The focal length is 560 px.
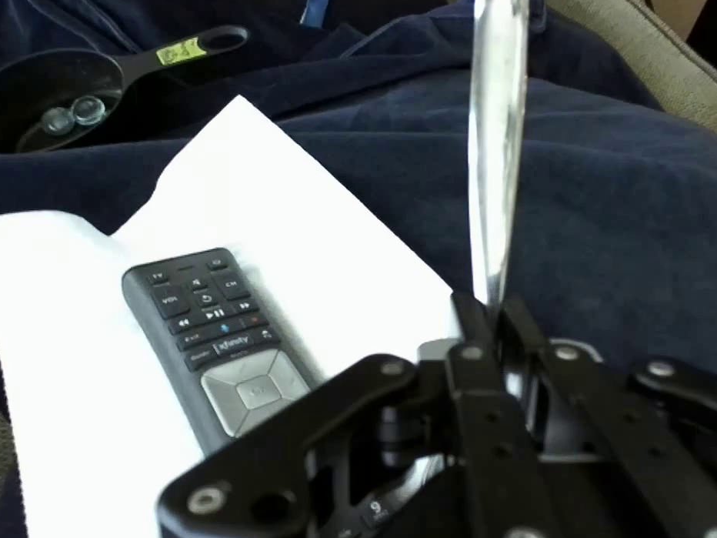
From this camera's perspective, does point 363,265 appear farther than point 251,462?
Yes

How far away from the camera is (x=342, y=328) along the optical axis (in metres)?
0.24

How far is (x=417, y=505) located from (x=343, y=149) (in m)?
0.21

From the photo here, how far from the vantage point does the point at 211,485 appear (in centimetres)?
8.8

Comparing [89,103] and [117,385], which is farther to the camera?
[89,103]

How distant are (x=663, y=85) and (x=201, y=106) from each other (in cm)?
41.6

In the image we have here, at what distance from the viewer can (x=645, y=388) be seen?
0.370 ft

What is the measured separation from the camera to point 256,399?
0.700 ft

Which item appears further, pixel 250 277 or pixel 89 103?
pixel 89 103

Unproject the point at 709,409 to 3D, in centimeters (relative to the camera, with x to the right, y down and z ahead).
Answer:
(6.7, 2.7, 10.5)

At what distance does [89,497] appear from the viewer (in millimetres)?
205

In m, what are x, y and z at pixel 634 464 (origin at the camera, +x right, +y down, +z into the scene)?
(0.042, 0.030, 0.084)

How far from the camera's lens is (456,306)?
6.14 inches

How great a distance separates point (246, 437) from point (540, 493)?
0.163 feet

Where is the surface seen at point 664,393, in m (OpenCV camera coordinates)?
(0.061, 0.025, 0.111)

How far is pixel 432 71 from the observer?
0.37 meters

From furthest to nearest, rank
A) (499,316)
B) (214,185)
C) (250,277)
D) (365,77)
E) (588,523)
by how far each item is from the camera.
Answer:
(365,77)
(214,185)
(250,277)
(499,316)
(588,523)

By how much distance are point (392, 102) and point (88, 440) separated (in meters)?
0.24

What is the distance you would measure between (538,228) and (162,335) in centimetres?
16.6

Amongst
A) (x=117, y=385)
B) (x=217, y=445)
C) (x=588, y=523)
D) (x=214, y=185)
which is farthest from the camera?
(x=214, y=185)

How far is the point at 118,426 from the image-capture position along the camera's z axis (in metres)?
0.22

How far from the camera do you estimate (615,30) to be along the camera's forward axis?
534 mm

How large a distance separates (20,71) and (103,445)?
0.25 metres
